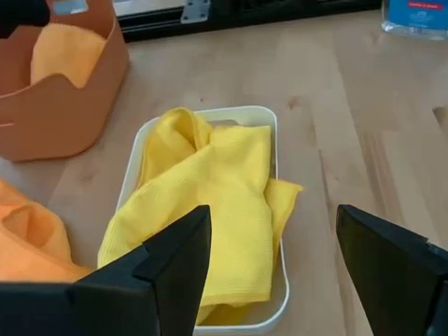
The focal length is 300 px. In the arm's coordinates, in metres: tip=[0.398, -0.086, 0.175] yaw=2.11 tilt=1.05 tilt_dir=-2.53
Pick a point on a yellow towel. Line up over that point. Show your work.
Yellow towel: pixel (206, 162)
Where the gripper would land: (281, 304)
Gap right in the picture ≈ -0.055 m
Gap up in the picture ≈ 0.115 m
Picture right, in the arm's axes = (cos(yaw), sin(yaw)) = (cos(2.11), sin(2.11)) = (-0.513, 0.858)
Picture up, in the arm's axes = (-sin(yaw), cos(yaw)) = (-0.858, -0.513)
Move = gap right * picture right + gap up * picture up = -0.055 * (-0.513, 0.858) + 0.115 * (-0.858, -0.513) = (-0.070, -0.106) m
Target = tip + move = (0.398, -0.086) + (-0.070, -0.106) = (0.328, -0.192) m
Length of the move = sqrt((-0.070)^2 + (-0.106)^2) = 0.127 m
Lined up before the move (within 0.02 m)? 0.127 >= 0.02, so no
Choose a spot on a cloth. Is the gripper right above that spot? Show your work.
Cloth: pixel (5, 234)
Where the gripper would land: (281, 304)
Gap right in the picture ≈ -0.242 m
Gap up in the picture ≈ 0.073 m
Picture right, in the arm's axes = (cos(yaw), sin(yaw)) = (cos(2.11), sin(2.11)) = (-0.513, 0.858)
Picture up, in the arm's axes = (-sin(yaw), cos(yaw)) = (-0.858, -0.513)
Move = gap right * picture right + gap up * picture up = -0.242 * (-0.513, 0.858) + 0.073 * (-0.858, -0.513) = (0.062, -0.245) m
Target = tip + move = (0.398, -0.086) + (0.062, -0.245) = (0.460, -0.331) m
Length of the move = sqrt(0.062^2 + (-0.245)^2) = 0.253 m
Lined up (within 0.02 m)? 0.253 >= 0.02, so no
